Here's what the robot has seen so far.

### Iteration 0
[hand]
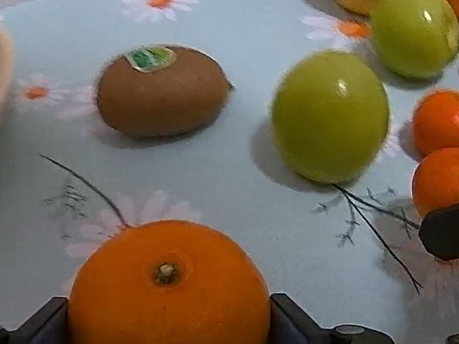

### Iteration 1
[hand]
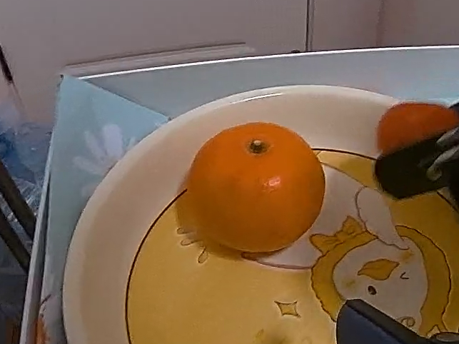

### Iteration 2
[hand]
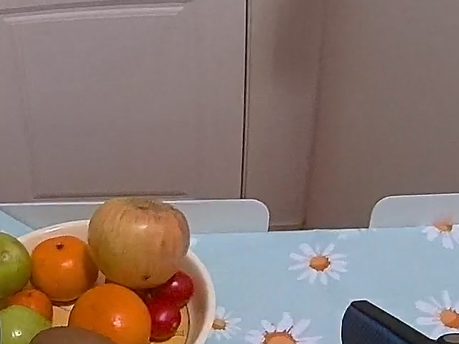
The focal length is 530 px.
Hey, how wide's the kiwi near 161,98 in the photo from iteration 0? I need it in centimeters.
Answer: 4.5 centimetres
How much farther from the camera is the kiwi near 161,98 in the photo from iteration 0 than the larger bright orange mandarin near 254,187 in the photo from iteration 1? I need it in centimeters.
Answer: 3.1 centimetres
